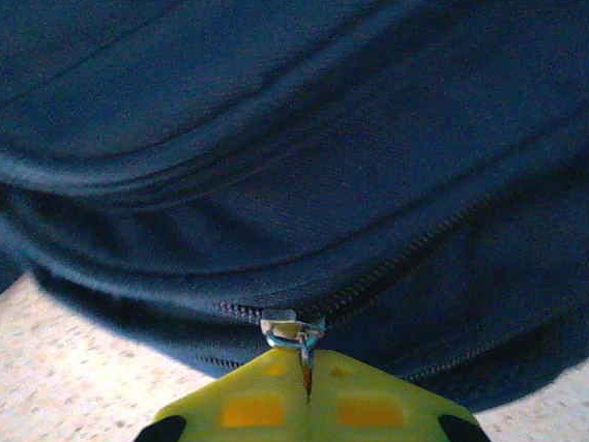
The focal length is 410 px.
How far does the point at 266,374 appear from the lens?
0.253 feet

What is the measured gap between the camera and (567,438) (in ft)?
0.610

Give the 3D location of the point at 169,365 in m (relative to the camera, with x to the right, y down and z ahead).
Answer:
(-0.064, 0.074, 0.208)

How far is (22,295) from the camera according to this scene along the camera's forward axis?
218 millimetres

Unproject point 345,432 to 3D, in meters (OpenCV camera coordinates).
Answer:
(0.007, 0.031, 0.059)

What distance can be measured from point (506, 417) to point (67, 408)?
0.222m

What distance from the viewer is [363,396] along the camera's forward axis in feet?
0.230

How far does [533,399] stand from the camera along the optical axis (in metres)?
0.188

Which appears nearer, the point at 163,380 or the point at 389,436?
the point at 389,436

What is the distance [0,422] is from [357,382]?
0.772 ft

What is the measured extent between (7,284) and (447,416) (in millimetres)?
238

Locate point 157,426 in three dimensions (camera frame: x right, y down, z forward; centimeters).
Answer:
(-2.0, 3.1, 6.1)

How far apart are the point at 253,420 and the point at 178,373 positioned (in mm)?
152

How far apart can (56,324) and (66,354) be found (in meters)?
0.017

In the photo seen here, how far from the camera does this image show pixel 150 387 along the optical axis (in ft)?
0.685

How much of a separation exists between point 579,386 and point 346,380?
0.174 metres

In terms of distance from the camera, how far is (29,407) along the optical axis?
216 mm

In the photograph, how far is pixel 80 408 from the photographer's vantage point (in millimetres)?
213

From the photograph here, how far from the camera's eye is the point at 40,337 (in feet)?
0.711
